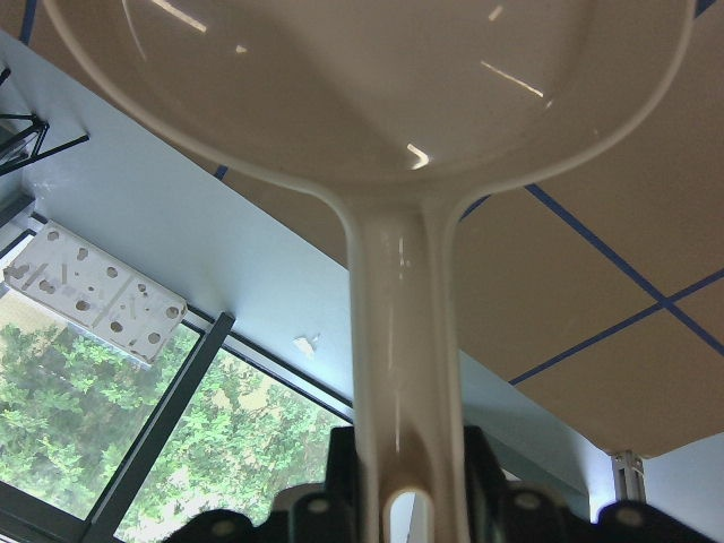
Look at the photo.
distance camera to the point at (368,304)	14.2 centimeters
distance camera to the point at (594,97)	19.3 centimeters
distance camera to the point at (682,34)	17.0 centimeters
